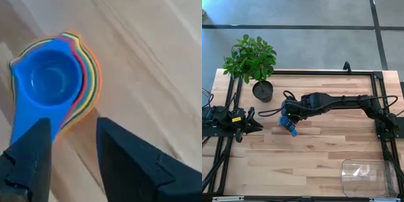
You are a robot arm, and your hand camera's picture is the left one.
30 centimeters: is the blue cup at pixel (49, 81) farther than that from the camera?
No
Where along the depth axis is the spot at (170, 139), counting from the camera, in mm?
Looks like 314 millimeters.
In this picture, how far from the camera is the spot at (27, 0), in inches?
It's roughly 12.2 inches from the lens.
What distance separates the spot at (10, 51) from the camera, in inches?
11.9 inches, roughly.
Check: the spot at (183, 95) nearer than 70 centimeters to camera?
Yes
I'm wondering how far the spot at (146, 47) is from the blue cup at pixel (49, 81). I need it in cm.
The distance is about 12.9 centimeters.
